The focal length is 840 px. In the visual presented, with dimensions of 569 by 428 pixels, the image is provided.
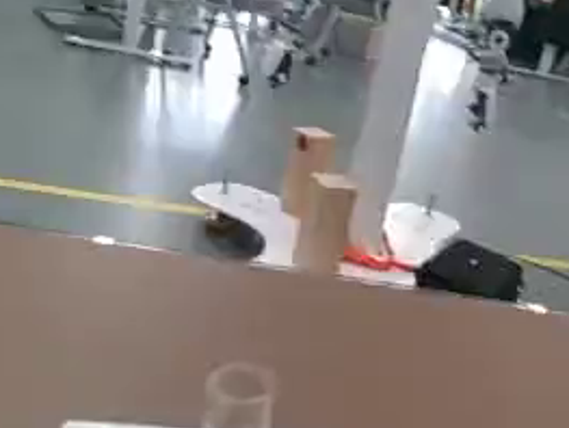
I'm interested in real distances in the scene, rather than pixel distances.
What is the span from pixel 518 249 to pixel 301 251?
1.119 metres

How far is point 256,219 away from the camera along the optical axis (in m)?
2.349

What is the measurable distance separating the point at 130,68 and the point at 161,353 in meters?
3.930

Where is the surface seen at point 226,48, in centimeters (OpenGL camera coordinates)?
(-34.2, 99.3, -511.7)

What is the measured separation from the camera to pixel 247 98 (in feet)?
13.507

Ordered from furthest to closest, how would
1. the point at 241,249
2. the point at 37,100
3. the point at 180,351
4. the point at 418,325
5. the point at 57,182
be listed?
1. the point at 37,100
2. the point at 57,182
3. the point at 241,249
4. the point at 418,325
5. the point at 180,351

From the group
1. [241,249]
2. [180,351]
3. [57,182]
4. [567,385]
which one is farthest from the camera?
[57,182]

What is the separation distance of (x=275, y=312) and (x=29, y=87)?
3.291 m

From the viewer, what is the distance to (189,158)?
122.94 inches

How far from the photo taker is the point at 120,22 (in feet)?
17.010

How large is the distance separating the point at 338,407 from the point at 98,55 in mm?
4129

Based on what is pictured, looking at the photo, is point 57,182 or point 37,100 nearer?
point 57,182

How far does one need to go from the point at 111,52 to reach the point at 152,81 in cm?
51.5

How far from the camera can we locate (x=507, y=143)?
14.061ft

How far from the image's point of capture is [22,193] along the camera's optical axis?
257.2cm

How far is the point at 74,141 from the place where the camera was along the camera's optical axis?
307.3cm

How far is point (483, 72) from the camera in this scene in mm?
2174

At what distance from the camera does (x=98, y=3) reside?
5606mm

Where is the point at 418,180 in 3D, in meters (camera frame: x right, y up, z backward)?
(0.555, 0.137, -3.426)

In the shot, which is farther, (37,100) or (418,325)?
(37,100)

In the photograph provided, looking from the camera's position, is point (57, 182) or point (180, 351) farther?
point (57, 182)

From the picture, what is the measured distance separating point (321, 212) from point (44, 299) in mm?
1511

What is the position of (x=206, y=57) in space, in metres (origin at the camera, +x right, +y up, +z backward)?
(-0.430, 0.881, -4.801)
